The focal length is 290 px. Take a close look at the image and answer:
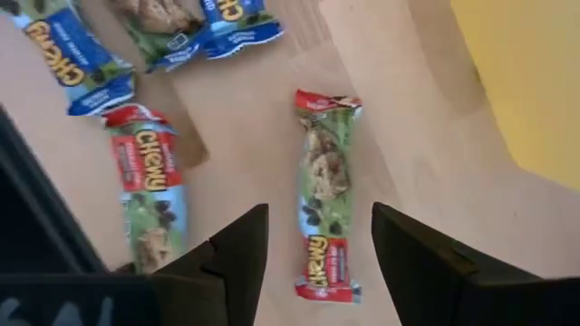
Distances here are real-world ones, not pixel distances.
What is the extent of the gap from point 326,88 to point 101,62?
12.1 centimetres

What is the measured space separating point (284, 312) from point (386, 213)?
0.453 ft

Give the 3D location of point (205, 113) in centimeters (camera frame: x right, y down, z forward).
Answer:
(-5.1, -2.9, 17.3)

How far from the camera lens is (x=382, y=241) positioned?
0.311ft

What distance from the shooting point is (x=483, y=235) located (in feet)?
0.65

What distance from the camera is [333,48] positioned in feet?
0.56

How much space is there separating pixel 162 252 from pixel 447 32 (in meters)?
0.21

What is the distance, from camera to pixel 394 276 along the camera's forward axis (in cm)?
8.7

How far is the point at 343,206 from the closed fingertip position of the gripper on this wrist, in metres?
0.07

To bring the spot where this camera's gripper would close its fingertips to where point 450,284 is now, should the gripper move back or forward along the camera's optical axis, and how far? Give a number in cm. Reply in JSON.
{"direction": "back", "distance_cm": 4.7}

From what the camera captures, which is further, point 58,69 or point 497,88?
point 497,88

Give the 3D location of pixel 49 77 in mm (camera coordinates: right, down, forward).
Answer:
(-136, -48, 163)

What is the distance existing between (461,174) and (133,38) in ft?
0.69

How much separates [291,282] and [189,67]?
14.9 centimetres

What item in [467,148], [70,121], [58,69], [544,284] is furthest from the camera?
[467,148]

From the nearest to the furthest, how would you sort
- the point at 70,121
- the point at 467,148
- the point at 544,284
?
the point at 544,284 < the point at 70,121 < the point at 467,148

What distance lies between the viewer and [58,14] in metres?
0.14

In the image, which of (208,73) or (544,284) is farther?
(208,73)

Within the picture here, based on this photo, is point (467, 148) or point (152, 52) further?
point (467, 148)

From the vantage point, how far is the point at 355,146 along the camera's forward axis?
0.18m

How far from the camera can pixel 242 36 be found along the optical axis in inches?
6.04

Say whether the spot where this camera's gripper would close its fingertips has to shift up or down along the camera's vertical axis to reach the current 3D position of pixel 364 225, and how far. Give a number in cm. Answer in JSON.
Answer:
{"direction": "down", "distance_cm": 2.2}

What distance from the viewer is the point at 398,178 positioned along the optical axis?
7.44 inches

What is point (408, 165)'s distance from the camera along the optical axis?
188 millimetres

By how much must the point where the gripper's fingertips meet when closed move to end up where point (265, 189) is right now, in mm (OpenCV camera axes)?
(-27, -2, 74)

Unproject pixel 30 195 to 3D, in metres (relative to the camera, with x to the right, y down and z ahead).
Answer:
(-0.153, 0.019, 0.171)

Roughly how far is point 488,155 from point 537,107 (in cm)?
4.8
